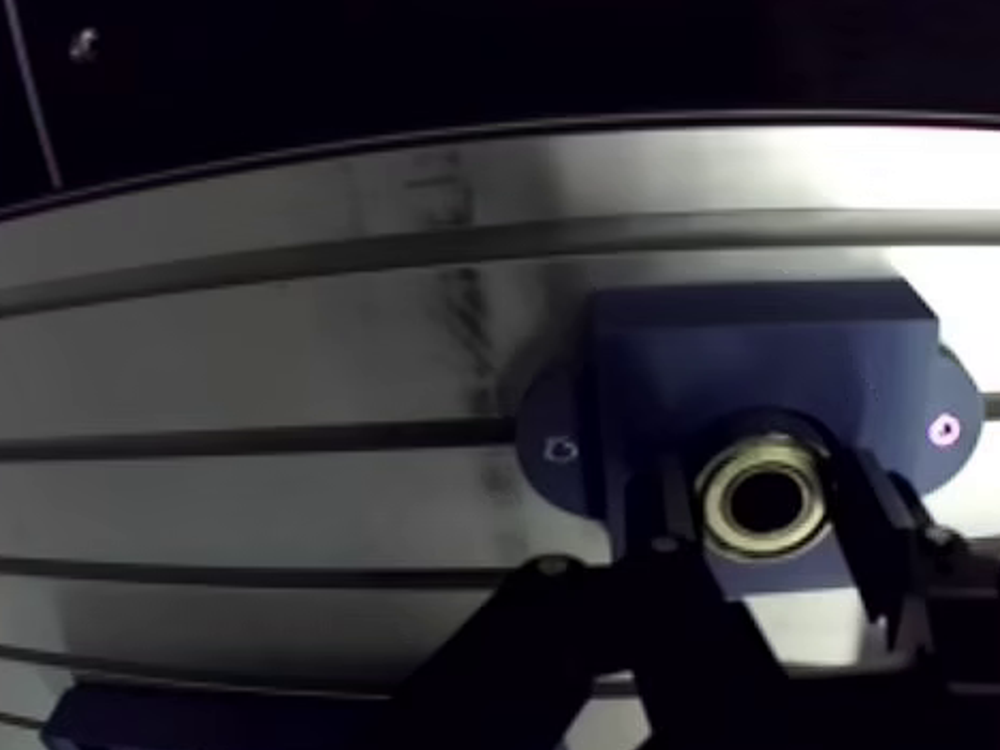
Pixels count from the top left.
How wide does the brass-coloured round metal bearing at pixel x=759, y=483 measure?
The brass-coloured round metal bearing at pixel x=759, y=483: about 2.6 centimetres.
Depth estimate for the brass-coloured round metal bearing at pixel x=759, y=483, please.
Looks like 17.8 centimetres.
